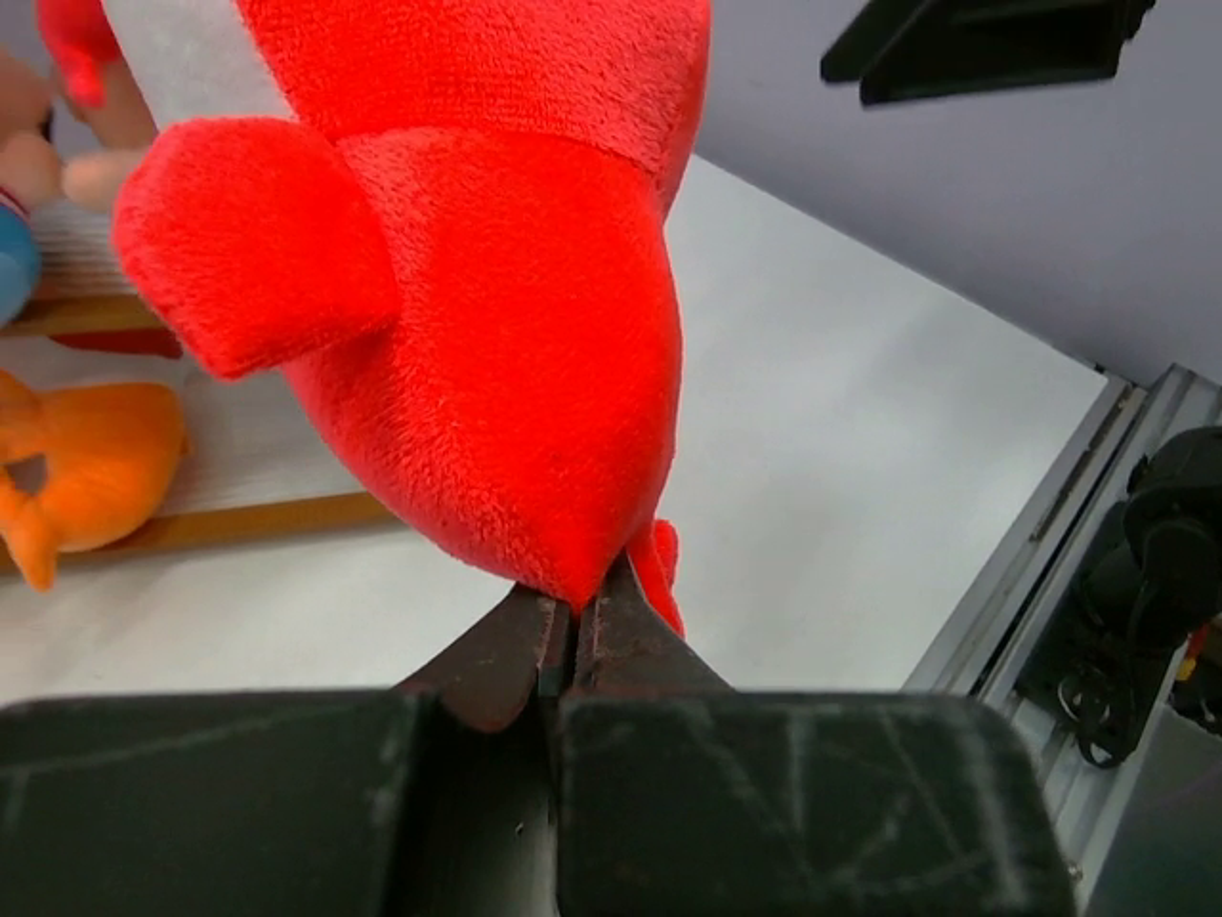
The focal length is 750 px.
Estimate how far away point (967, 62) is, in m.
0.257
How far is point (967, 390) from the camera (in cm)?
62.4
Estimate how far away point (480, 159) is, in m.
0.106
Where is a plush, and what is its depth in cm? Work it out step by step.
Location: (396, 205)
Edges: (161, 316), (678, 316)
Apparent size = 678 - 161 = 517 px
True size ≈ 7.0 cm
Depth = focal length × true size / apparent size = 750 × 7.0 / 517 = 10.2 cm
